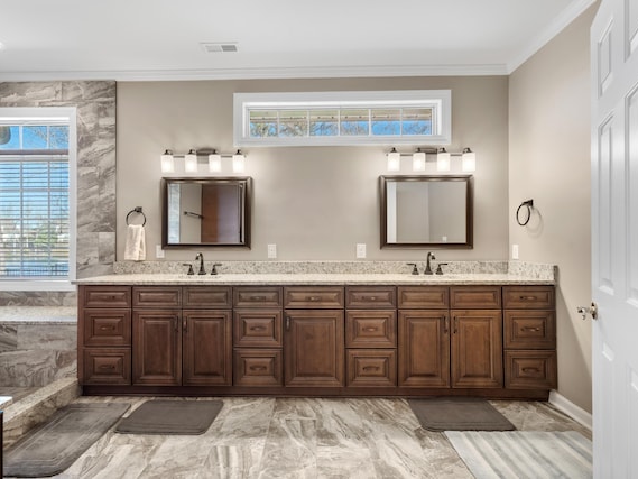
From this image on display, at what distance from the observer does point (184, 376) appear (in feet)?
10.8

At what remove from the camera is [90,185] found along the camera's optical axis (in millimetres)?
3884

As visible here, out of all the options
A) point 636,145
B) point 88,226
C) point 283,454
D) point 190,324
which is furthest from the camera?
point 88,226

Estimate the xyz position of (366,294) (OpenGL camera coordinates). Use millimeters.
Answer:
(360, -422, -3314)

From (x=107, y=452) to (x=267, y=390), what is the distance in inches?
47.0

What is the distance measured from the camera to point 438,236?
389 cm

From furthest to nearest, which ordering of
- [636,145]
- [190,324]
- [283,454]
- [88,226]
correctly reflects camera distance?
1. [88,226]
2. [190,324]
3. [283,454]
4. [636,145]

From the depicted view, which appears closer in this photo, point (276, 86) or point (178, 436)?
point (178, 436)

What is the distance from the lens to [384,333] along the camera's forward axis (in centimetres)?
330

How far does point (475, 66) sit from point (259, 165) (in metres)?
2.11

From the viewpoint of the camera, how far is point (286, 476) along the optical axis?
2.24m

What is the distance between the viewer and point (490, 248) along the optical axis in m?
3.90

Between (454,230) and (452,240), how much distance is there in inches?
3.6

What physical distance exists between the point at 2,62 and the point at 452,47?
12.6 feet

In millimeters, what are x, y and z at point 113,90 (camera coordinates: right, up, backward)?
(-1891, 1374, -3890)

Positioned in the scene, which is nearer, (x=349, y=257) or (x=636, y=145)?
(x=636, y=145)

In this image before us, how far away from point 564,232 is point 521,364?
1024 mm

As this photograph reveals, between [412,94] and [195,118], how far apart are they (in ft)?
6.48

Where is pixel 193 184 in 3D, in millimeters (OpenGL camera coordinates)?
(-1149, 502, -3885)

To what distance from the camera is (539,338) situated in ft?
10.8

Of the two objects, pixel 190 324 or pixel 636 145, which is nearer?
pixel 636 145

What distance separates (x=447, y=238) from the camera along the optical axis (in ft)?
12.7

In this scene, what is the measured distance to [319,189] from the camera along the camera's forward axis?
3899mm
